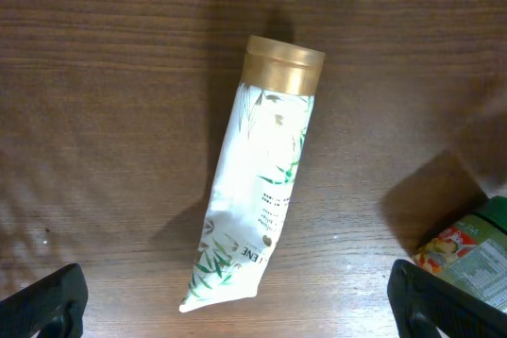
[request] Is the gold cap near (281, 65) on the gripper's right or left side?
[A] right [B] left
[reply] [A]
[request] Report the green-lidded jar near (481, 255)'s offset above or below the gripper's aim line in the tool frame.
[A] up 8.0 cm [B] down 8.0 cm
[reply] [B]
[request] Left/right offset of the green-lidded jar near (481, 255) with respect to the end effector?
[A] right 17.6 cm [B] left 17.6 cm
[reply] [A]
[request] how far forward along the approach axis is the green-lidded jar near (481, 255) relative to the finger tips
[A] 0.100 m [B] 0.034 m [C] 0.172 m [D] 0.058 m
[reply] [A]
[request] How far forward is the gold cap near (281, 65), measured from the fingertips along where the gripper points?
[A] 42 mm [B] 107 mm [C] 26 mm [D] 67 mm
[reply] [B]
